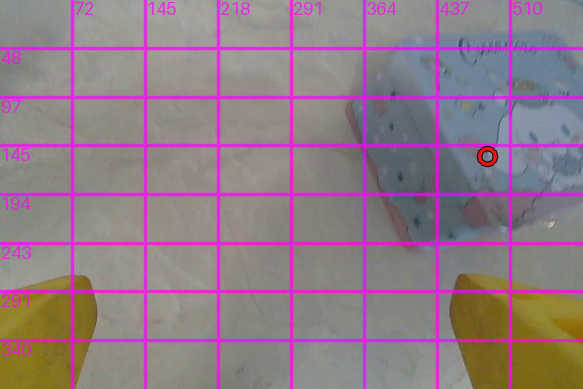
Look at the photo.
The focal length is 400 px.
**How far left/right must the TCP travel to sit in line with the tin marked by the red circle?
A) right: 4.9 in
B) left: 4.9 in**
A) right: 4.9 in

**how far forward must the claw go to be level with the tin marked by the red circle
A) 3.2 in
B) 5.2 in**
B) 5.2 in

